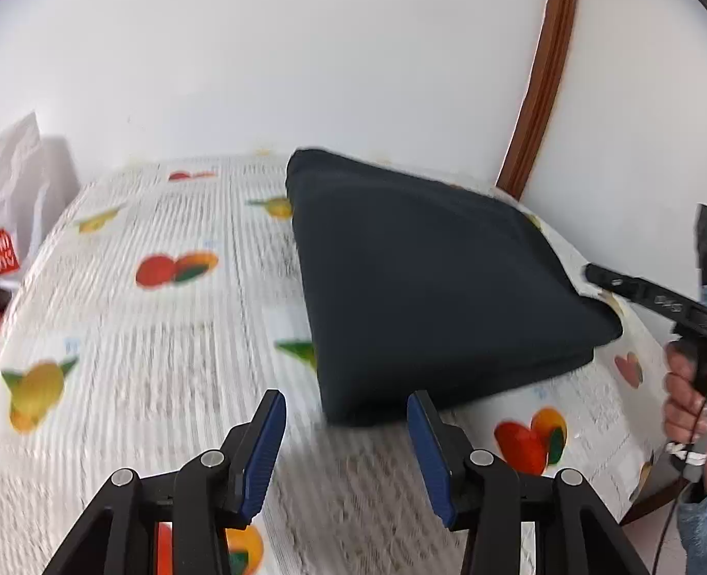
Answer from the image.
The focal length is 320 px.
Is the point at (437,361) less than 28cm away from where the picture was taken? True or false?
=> True.
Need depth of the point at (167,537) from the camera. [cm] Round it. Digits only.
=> 9
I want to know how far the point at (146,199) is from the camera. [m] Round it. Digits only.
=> 0.35
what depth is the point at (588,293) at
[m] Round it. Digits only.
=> 0.37
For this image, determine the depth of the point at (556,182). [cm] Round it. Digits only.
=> 65
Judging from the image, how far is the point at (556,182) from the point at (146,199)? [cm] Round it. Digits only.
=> 86
